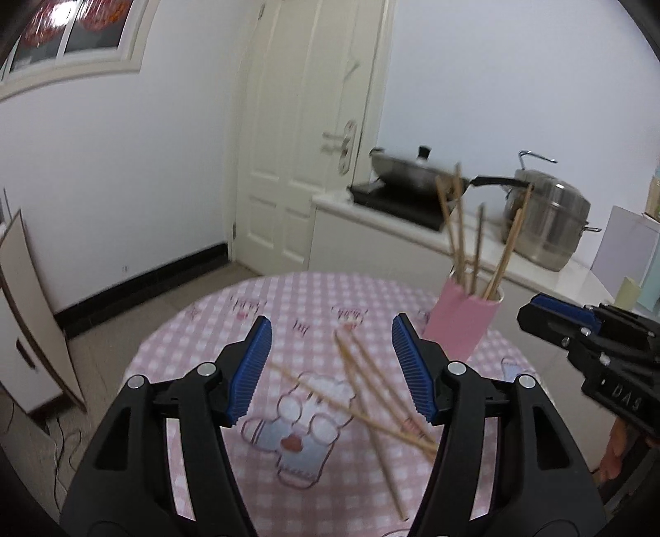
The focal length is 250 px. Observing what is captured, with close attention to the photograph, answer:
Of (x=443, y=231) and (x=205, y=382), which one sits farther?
(x=443, y=231)

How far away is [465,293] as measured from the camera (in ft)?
0.86

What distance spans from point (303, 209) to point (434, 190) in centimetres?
80.3

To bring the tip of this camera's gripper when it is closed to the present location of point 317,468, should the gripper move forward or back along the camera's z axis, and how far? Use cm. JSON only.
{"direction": "forward", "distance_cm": 3.4}

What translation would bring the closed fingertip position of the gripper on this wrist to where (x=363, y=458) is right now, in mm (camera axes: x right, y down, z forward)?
(28, 151, 47)

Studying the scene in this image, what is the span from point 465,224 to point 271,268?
46.84 inches

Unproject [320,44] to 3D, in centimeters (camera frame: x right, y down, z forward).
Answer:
(-5.9, -103.3, 94.7)

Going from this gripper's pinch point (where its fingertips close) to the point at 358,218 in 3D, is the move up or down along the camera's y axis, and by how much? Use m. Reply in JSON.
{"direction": "up", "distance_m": 0.122}

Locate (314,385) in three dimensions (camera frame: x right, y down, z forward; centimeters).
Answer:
(-1.9, 14.1, 25.2)

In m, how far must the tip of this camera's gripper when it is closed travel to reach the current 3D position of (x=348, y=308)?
0.26

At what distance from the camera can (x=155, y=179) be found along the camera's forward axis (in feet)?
3.70

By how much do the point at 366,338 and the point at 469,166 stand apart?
0.82 meters

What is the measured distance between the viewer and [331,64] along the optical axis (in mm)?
963

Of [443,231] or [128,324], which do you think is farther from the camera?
[128,324]

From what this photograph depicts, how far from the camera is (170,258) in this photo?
1.39 metres

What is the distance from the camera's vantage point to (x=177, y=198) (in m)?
1.30

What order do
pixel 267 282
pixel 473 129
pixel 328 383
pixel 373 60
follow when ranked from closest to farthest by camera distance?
pixel 328 383, pixel 267 282, pixel 473 129, pixel 373 60

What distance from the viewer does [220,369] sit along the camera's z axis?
76 millimetres

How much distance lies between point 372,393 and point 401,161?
0.55 metres

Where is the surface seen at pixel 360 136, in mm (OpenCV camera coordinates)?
(121, -509, 1022)

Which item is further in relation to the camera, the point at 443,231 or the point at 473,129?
the point at 473,129

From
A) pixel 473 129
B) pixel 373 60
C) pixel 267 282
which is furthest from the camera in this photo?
pixel 373 60

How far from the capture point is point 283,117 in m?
1.20

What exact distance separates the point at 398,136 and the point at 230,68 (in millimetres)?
1141

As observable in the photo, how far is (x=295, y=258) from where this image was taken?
144.9cm

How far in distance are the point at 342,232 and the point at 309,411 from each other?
18.92 inches

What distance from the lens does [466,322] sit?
0.879 feet
